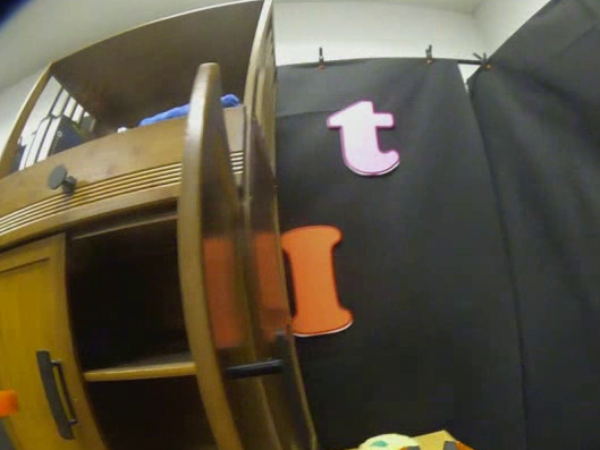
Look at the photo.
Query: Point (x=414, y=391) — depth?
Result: about 91.3 cm
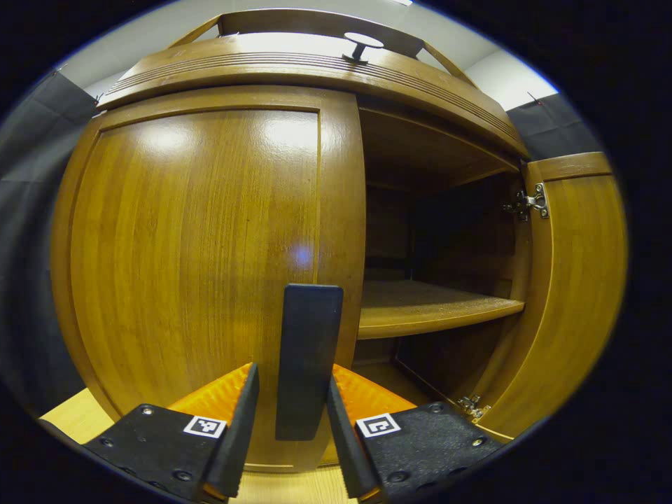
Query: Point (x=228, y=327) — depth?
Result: about 13.1 cm
